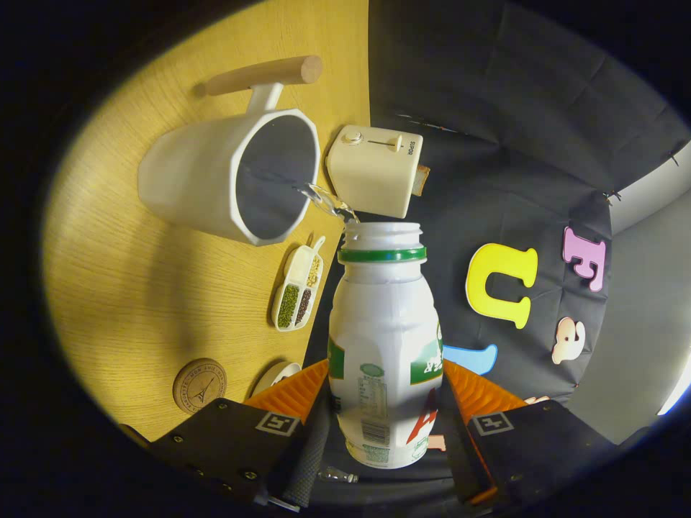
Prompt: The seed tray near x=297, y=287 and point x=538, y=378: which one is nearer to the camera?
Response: Closer: the seed tray near x=297, y=287

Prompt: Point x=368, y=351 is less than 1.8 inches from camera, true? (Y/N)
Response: N

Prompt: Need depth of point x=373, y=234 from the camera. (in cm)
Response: 9.5 centimetres, roughly.

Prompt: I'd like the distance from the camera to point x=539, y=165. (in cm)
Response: Roughly 66.5 centimetres.

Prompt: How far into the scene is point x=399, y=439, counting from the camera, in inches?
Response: About 3.5 inches.

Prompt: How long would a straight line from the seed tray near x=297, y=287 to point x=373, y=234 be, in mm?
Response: About 316 millimetres apart.

